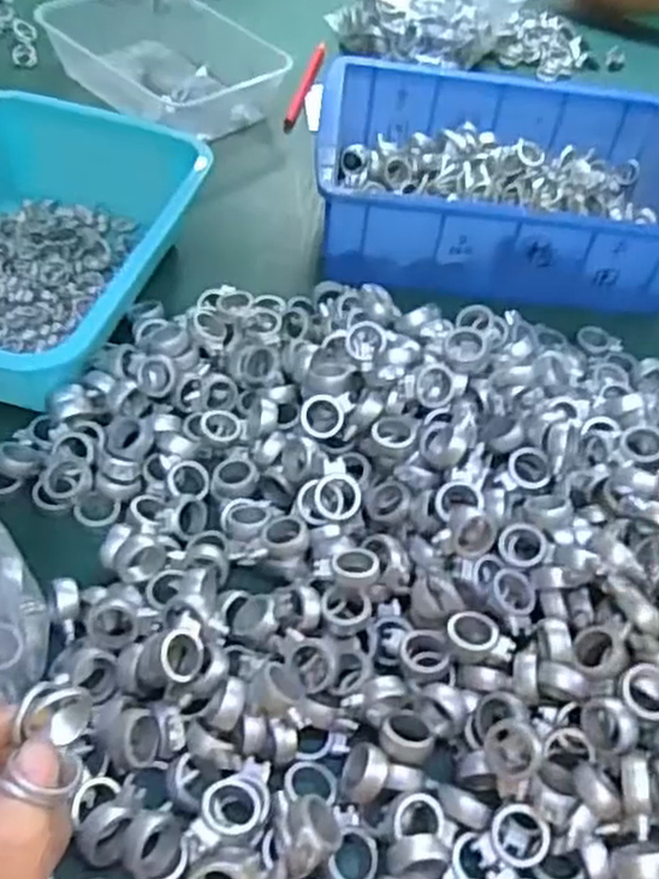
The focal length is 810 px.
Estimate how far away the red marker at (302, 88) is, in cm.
82.2
